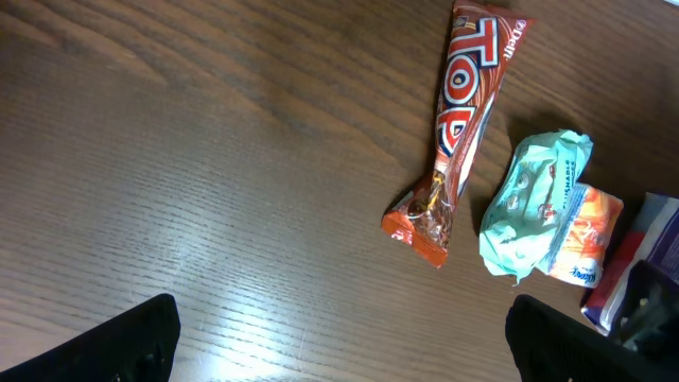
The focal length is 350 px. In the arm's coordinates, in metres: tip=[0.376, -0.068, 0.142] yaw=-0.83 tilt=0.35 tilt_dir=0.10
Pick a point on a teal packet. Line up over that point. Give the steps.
Teal packet: at (524, 216)
Going straight down, the gripper lands at: (293, 202)
Offset right in the image ≈ 0.160 m
Offset up in the image ≈ -0.008 m
Image right, in the arm's axes = (cos(yaw), sin(yaw)) = (cos(-0.83), sin(-0.83)) = (0.675, -0.738)
Image up, in the arm's axes = (-sin(yaw), cos(yaw)) = (0.738, 0.675)
Move = offset right * image right + offset up * image up = 0.160 * (0.675, -0.738) + (-0.008) * (0.738, 0.675) = (0.102, -0.123) m
Target = tip + move = (0.376, -0.068) + (0.102, -0.123) = (0.478, -0.191) m
Length of the move = sqrt(0.102^2 + (-0.123)^2) = 0.160 m
Already lined up (within 0.02 m)? 0.160 >= 0.02, so no
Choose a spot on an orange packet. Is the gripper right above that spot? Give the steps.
Orange packet: at (489, 30)
Going straight down, the gripper lands at: (293, 202)
Offset right in the image ≈ 0.120 m
Offset up in the image ≈ 0.114 m
Image right, in the arm's axes = (cos(yaw), sin(yaw)) = (cos(-0.83), sin(-0.83)) = (0.675, -0.738)
Image up, in the arm's axes = (-sin(yaw), cos(yaw)) = (0.738, 0.675)
Move = offset right * image right + offset up * image up = 0.120 * (0.675, -0.738) + 0.114 * (0.738, 0.675) = (0.165, -0.012) m
Target = tip + move = (0.376, -0.068) + (0.165, -0.012) = (0.541, -0.080) m
Length of the move = sqrt(0.165^2 + (-0.012)^2) = 0.165 m
Lined up (within 0.02 m)? 0.165 >= 0.02, so no
